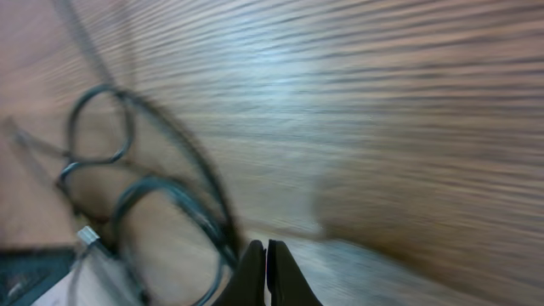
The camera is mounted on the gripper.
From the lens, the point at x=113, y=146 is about 19.8 cm away.
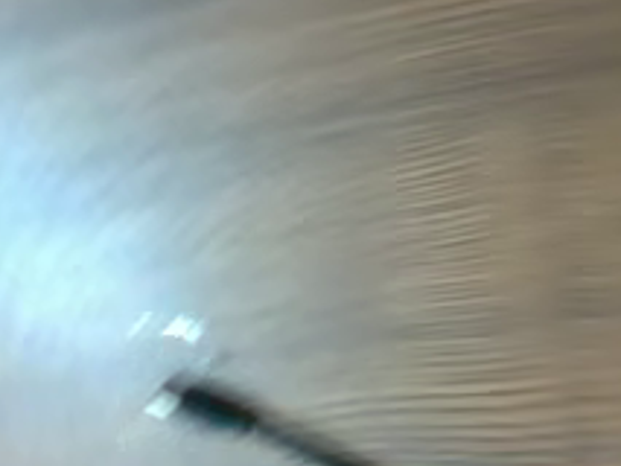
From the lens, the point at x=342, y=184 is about 25.1 cm away.
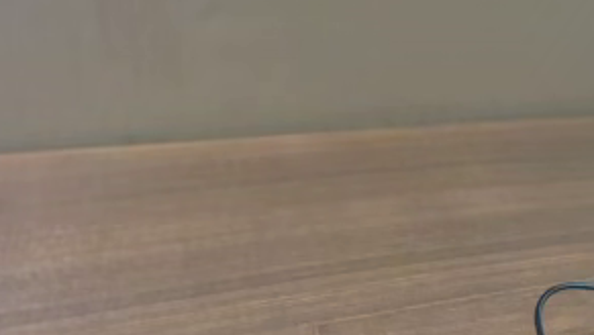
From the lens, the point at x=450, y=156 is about 58.8 cm away.
